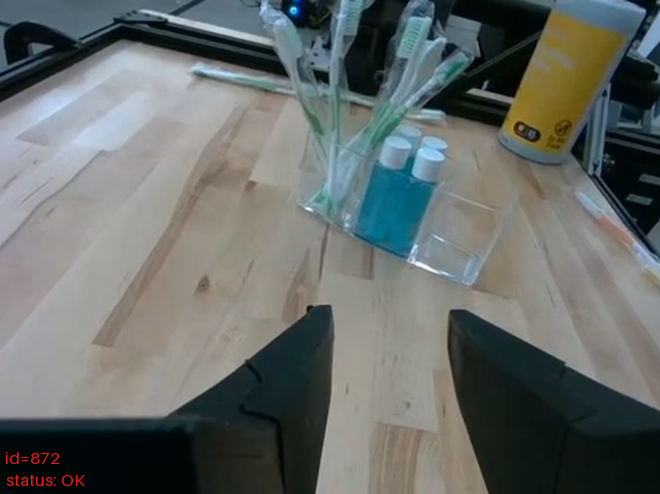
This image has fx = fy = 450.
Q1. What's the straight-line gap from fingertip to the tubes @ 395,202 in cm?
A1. 23.5 cm

